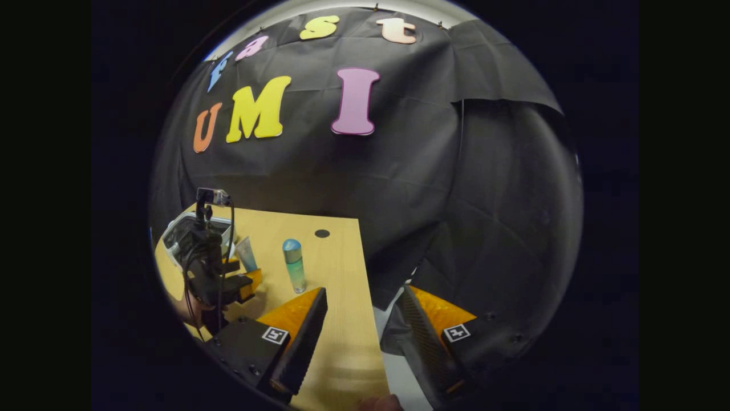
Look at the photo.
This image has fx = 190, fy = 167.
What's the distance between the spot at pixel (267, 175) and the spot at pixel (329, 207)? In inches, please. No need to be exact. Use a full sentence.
Measured in 3D, the distance from the spot at pixel (267, 175) to the spot at pixel (329, 207) is 13in.
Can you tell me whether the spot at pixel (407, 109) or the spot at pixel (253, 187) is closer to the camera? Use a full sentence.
From the camera's viewpoint, the closer of the spot at pixel (407, 109) and the spot at pixel (253, 187) is the spot at pixel (407, 109).
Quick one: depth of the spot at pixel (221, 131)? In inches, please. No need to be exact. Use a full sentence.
The estimated depth of the spot at pixel (221, 131) from the camera is 23in.
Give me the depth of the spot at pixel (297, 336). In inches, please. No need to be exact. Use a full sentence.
Along the camera's viewing axis, the spot at pixel (297, 336) is 3in out.
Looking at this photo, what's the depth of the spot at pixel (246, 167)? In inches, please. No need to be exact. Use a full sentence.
The spot at pixel (246, 167) appears at a camera distance of 27in.
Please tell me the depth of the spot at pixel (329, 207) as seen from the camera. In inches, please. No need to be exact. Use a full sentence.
The spot at pixel (329, 207) appears at a camera distance of 31in.
